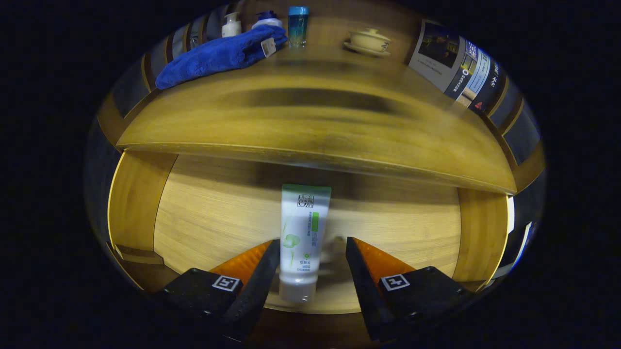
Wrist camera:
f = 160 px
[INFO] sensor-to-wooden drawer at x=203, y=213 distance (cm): 16.7
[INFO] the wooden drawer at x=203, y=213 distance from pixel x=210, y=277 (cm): 13.6
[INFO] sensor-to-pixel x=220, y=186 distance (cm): 18.4
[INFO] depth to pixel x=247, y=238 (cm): 16.1
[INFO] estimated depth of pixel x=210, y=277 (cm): 6.1
